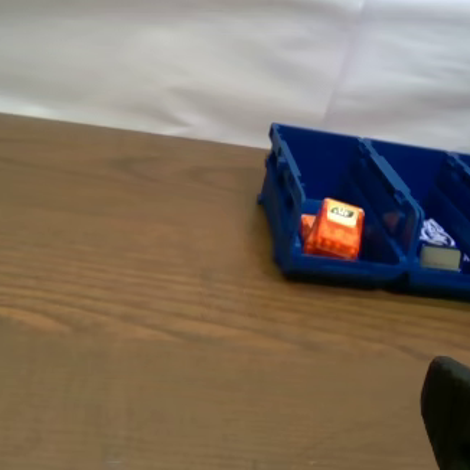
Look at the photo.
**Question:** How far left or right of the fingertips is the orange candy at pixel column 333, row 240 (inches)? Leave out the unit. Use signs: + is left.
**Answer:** -4.1

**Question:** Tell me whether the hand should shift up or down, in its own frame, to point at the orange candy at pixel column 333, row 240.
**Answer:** down

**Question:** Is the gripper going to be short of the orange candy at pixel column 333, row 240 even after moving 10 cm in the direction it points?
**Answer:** yes

